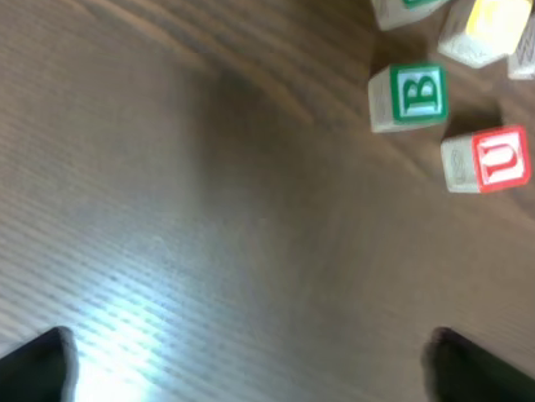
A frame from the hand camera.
Question: State the lateral offset of the cube located at (486, 20) with respect to the gripper tips. [mm] No need to be exact.
Answer: 126 mm to the right

Question: What's the z-distance of the cube located at (486, 20) from the camera, in mm? No need to be exact.
Answer: 218 mm

